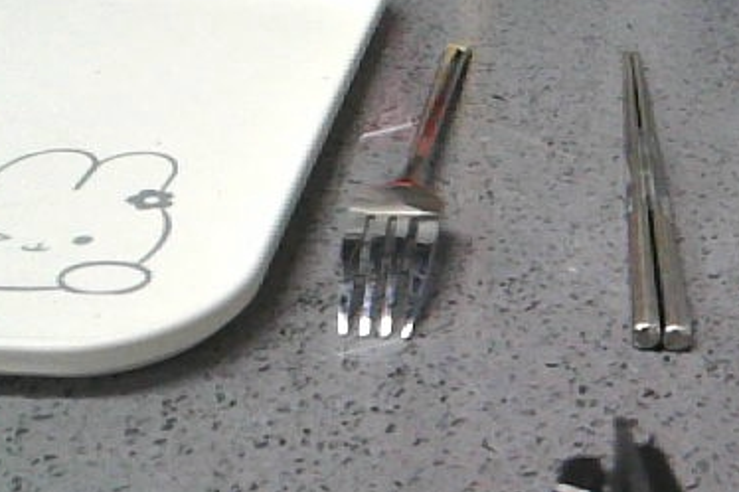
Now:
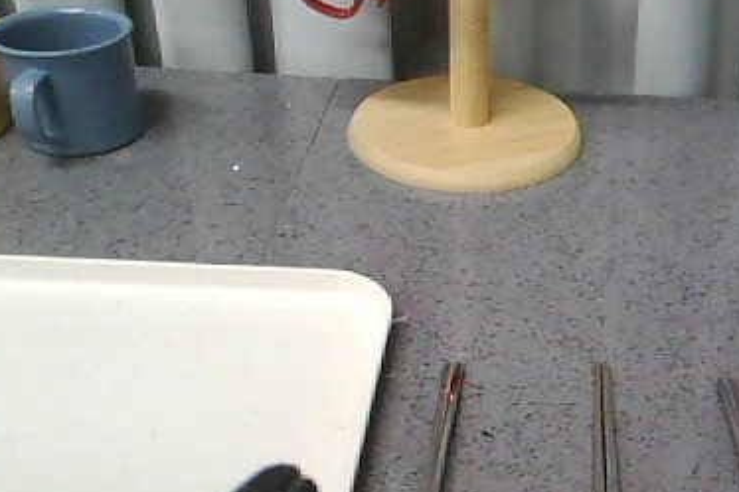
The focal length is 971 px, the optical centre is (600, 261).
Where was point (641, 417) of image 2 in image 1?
[679, 94]
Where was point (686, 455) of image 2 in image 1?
[735, 122]
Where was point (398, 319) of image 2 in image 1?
[394, 12]
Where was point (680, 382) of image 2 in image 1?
[724, 72]
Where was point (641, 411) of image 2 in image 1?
[679, 90]
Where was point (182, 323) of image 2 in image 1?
[144, 1]
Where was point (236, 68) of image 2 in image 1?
out of view
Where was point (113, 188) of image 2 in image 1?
out of view
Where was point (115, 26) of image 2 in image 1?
out of view
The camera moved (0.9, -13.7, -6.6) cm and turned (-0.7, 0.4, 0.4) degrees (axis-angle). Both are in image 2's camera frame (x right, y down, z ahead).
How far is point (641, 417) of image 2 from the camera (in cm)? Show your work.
Match in image 1: (679, 94)
Lens distortion: small
Corrected for the turn = (679, 94) rotated by (0.7, -0.4, -0.4) degrees = (671, 81)
Parallax in y = 81 − 417 = -336 px
Pixels from centre = 81 − 261 = -180 px
Depth = (focal length × move down − pixels from centre × move ahead) / parallax = (971 × (-13.7) − (-180) × (-6.6)) / (-336) = (-13302.7 − 1188) / (-336) = -14490.7 / (-336) = 43.1 cm
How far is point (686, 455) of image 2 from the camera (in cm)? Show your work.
Match in image 1: (735, 122)
Lens distortion: small
Corrected for the turn = (735, 122) rotated by (0.7, -0.4, -0.4) degrees = (727, 109)
Parallax in y = 109 − 455 = -346 px
Pixels from centre = 109 − 261 = -152 px
Depth = (focal length × move down − pixels from centre × move ahead) / parallax = (971 × (-13.7) − (-152) × (-6.6)) / (-346) = (-13302.7 − 1003.2) / (-346) = -14305.9 / (-346) = 41.3 cm
